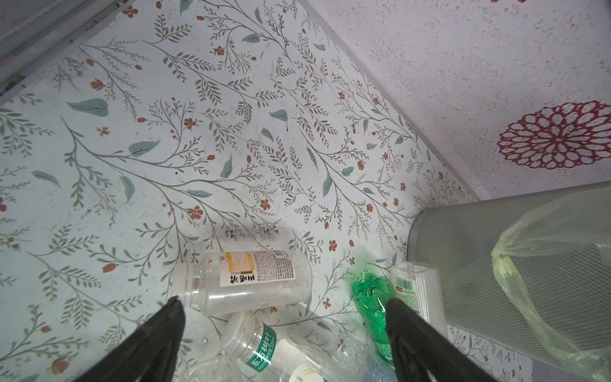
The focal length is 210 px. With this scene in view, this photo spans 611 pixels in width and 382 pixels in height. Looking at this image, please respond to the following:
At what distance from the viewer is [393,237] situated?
0.403 m

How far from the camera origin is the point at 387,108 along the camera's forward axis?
1.492 feet

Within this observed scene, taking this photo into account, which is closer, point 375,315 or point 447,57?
point 375,315

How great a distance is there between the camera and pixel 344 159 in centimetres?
37.8

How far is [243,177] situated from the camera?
291 millimetres

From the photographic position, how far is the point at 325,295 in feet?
1.047

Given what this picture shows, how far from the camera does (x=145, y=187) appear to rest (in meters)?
0.239

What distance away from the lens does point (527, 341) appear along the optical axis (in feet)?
0.891

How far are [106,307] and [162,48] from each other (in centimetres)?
28.3

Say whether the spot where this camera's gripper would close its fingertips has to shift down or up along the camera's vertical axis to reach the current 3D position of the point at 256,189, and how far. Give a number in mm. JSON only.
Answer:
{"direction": "up", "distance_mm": 52}

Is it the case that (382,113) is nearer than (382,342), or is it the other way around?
(382,342)

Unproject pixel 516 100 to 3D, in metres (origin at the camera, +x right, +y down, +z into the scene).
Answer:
(0.434, -0.157, 0.402)

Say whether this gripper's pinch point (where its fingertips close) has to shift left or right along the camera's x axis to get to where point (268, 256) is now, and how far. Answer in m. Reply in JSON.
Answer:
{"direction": "left", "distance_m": 0.021}

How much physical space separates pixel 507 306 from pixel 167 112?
49.3cm

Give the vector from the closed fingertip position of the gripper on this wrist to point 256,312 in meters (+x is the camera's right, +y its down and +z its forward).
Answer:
(-0.038, 0.095, 0.177)

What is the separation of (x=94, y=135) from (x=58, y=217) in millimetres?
83

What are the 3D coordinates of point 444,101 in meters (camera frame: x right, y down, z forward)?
(0.341, -0.179, 0.462)

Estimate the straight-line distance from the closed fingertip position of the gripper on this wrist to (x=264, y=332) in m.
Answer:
0.169

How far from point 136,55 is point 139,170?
132mm

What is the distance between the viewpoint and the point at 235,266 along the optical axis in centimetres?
21.9

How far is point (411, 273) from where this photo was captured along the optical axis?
33.5cm

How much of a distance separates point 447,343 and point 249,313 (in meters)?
0.211

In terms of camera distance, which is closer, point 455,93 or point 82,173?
point 82,173

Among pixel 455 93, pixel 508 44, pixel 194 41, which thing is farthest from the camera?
pixel 455 93

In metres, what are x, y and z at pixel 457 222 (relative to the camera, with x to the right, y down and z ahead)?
(0.292, 0.053, 0.365)

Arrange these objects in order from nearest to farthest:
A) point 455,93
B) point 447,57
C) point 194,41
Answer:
1. point 194,41
2. point 447,57
3. point 455,93

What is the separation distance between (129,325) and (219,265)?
0.107m
